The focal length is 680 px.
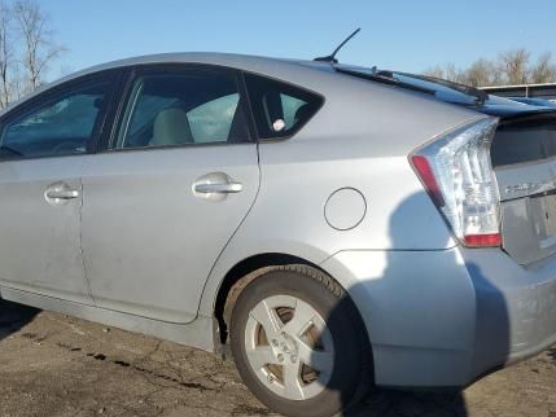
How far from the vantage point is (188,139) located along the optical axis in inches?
136

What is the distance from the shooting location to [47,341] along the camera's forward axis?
4.32 meters

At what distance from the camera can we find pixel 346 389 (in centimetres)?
296

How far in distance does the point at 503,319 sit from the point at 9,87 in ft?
137

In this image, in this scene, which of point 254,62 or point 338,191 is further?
point 254,62

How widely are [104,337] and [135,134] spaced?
151 cm

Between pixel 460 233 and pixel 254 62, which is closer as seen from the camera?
pixel 460 233

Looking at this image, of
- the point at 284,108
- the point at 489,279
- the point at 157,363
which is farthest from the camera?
the point at 157,363

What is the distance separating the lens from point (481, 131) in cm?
282

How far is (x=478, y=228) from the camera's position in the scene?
2.73m

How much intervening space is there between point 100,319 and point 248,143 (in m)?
1.40

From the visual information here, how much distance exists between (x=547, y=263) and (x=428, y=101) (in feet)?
2.85

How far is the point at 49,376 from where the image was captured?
373 centimetres

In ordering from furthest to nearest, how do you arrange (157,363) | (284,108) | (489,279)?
(157,363) → (284,108) → (489,279)

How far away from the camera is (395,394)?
352cm

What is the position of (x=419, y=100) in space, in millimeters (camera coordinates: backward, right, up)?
(-2962, 590, 453)

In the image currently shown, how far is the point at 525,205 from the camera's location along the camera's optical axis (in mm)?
2987

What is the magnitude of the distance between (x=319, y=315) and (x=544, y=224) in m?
1.08

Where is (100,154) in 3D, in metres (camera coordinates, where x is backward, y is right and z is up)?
(-3.71, -0.97, 0.30)

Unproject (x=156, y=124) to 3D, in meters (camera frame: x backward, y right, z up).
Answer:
(-3.59, -0.64, 0.44)

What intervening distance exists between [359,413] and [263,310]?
71 cm

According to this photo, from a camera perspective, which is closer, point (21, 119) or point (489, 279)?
point (489, 279)

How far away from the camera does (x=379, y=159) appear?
2.82 m
